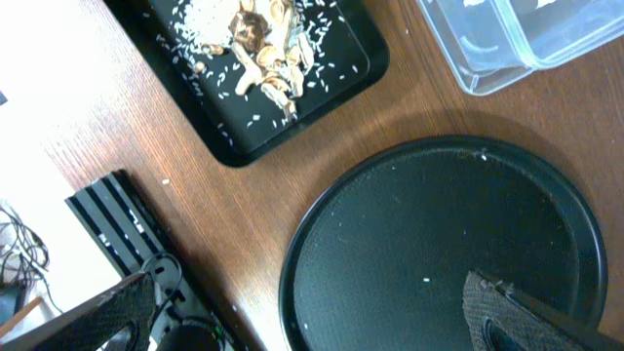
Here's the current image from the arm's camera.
jaw alignment to the scraps at [263, 49]: left 4.7 cm, up 4.8 cm
lateral correction for the small tray at [224, 136]: left
fingertips to the scraps at [263, 49] along approach axis: 25.4 cm
